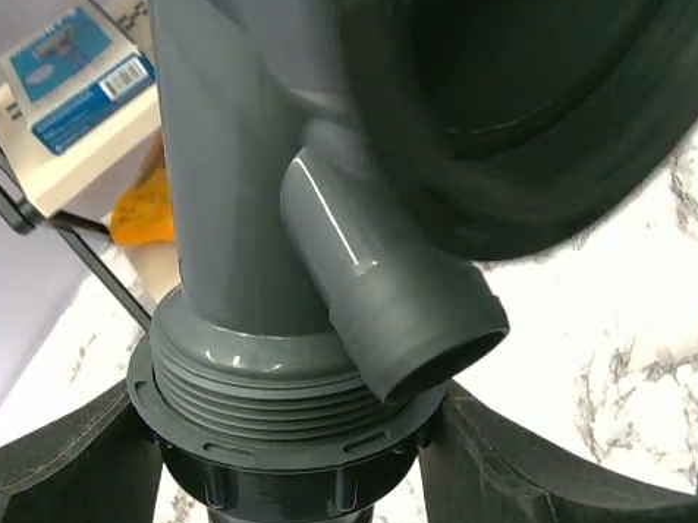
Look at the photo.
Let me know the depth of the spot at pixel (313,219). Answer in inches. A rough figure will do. about 3 inches
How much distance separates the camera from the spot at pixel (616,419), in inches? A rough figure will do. about 17 inches
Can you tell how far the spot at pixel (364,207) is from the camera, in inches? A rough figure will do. about 3 inches
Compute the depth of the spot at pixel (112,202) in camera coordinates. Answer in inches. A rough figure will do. about 29 inches
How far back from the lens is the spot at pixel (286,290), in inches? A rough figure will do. about 4 inches
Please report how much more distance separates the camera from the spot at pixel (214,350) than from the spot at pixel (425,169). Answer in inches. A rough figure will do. about 1 inch
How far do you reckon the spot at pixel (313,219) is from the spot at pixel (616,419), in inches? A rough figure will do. about 17 inches
